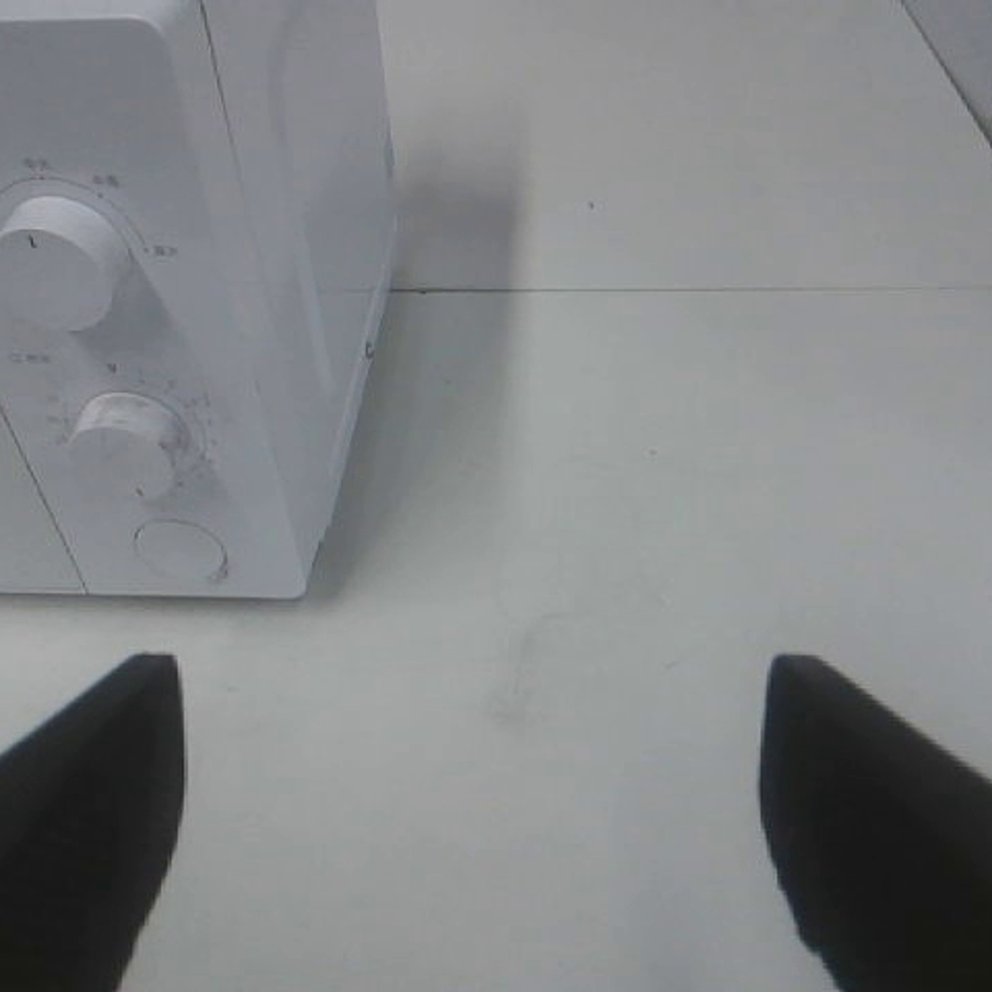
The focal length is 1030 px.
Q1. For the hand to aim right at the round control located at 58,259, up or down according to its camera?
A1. up

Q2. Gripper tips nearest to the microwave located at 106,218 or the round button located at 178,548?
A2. microwave

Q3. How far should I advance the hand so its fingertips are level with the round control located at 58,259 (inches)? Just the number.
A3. 7.9

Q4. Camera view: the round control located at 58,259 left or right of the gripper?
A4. left

